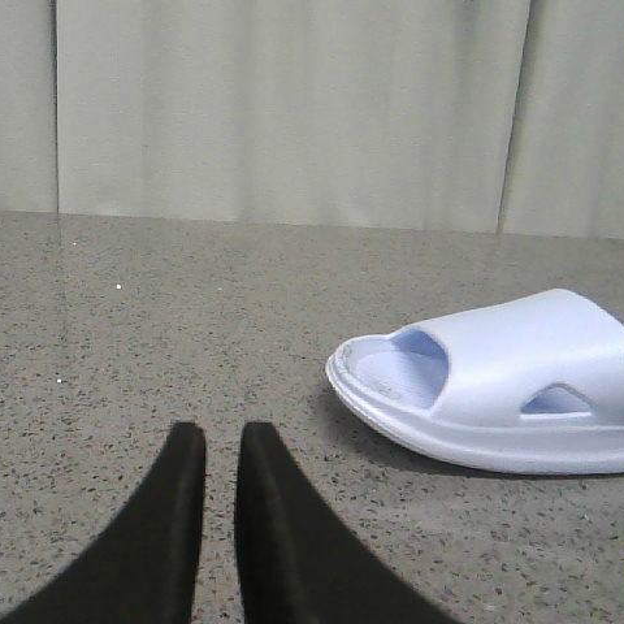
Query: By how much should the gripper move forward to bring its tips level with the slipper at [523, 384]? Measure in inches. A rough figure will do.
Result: Still 5 inches.
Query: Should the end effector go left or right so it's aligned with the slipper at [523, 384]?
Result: From what I can see, right.
